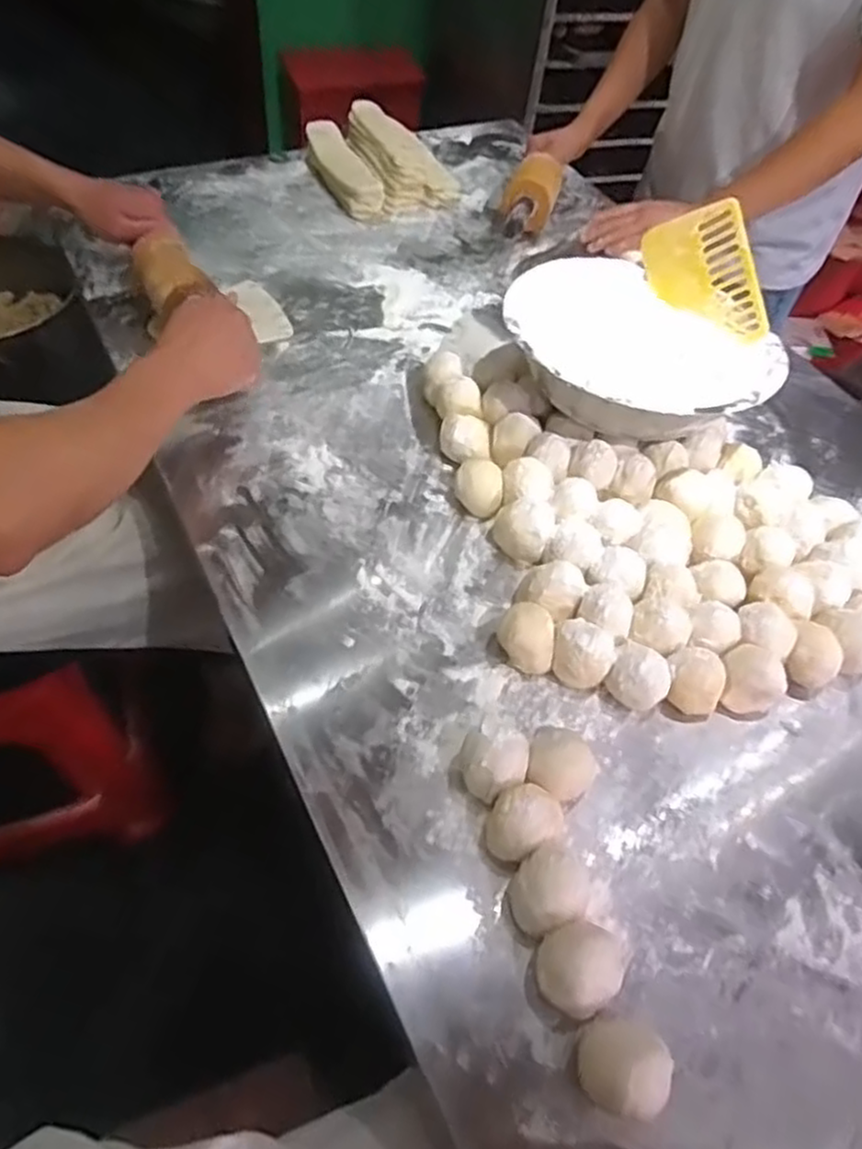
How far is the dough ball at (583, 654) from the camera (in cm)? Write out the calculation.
Edge pixels: (581, 618), (581, 690)
Physical size ≈ 6.1 cm
Size in pixels = 690 − 618 = 72 px
Focal length ≈ 730 px
Distance from the camera = focal length × physical size / size in pixels = 730 × 6.1 / 72 = 61.8 cm
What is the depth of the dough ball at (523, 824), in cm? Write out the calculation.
Edge pixels: (486, 850), (556, 800)
Physical size ≈ 6.3 cm
Size in pixels = √((556 − 486)² + (850 − 800)²) = 86 px
Distance from the camera = focal length × physical size / size in pixels = 730 × 6.3 / 86 = 53.5 cm
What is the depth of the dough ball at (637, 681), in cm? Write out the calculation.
Edge pixels: (653, 650), (626, 708)
Physical size ≈ 5.4 cm
Size in pixels = √((653 − 626)² + (708 − 650)²) = 64 px
Distance from the camera = focal length × physical size / size in pixels = 730 × 5.4 / 64 = 61.6 cm
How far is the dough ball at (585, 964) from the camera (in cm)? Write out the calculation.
Edge pixels: (580, 919), (580, 1021)
Physical size ≈ 6.6 cm
Size in pixels = 1021 − 919 = 102 px
Distance from the camera = focal length × physical size / size in pixels = 730 × 6.6 / 102 = 47.2 cm
